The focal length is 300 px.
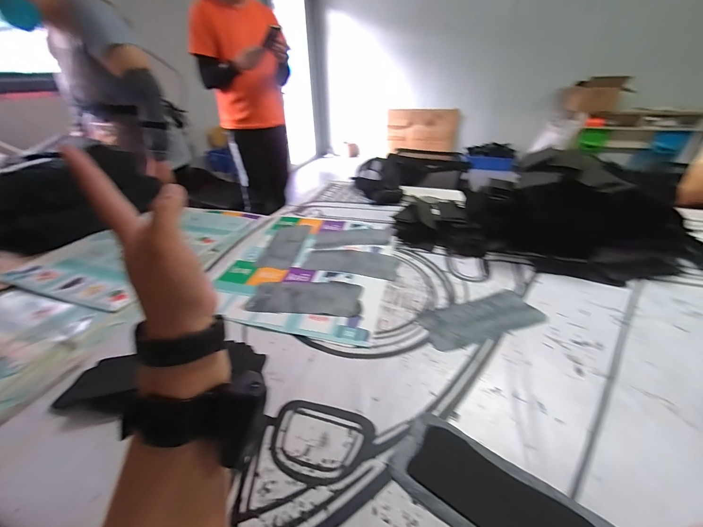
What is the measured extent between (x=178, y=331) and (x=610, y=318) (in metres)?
0.696

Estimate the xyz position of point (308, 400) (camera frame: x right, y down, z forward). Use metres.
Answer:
(-0.062, 0.195, 0.426)

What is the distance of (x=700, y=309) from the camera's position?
0.577 meters

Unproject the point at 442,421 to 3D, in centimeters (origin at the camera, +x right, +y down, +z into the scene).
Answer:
(12.1, 21.0, 39.6)

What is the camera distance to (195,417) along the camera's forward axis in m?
0.232

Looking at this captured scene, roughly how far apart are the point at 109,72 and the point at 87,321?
3.134ft

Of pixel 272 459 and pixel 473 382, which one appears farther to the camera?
pixel 473 382

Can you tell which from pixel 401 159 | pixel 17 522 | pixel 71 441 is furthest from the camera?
pixel 401 159

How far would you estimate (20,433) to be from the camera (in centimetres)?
40.0

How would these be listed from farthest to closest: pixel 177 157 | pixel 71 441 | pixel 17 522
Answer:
pixel 177 157 → pixel 71 441 → pixel 17 522

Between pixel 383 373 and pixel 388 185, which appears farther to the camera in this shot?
pixel 388 185

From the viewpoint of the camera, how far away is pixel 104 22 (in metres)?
1.058

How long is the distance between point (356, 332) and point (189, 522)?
336mm

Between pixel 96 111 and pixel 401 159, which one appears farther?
pixel 401 159

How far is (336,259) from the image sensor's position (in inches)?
28.51

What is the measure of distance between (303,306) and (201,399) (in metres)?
0.357

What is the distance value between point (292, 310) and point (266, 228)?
37.2cm

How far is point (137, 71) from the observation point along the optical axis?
1.081 m

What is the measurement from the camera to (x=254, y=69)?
1421 mm

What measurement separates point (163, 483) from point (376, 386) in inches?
10.95

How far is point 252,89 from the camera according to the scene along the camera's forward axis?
149.1 centimetres

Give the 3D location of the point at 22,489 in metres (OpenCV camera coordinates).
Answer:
(-0.377, 0.260, 0.343)

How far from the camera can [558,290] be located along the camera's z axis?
2.045 ft
